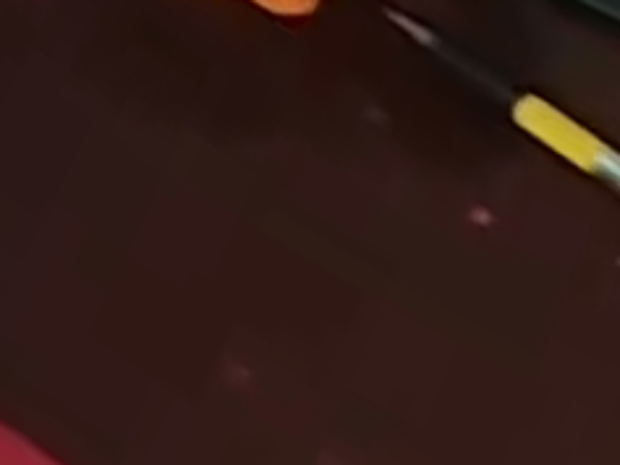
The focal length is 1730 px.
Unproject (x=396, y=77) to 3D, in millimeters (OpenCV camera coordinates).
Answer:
(27, -49, 541)

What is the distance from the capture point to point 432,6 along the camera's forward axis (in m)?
0.56

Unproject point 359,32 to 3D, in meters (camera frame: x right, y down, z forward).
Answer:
(0.016, -0.064, 0.550)

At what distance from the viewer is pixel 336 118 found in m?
0.53

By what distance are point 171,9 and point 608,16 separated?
0.14m

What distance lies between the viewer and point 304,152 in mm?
529

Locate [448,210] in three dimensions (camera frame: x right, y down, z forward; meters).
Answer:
(0.041, -0.007, 0.517)

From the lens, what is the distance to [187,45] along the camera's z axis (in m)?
0.54

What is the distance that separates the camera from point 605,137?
0.52m

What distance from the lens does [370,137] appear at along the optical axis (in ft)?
1.74

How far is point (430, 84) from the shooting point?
1.773ft

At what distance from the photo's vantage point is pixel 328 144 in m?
0.53

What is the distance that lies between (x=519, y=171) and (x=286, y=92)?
2.98 inches

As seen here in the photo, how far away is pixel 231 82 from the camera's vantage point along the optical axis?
533 millimetres
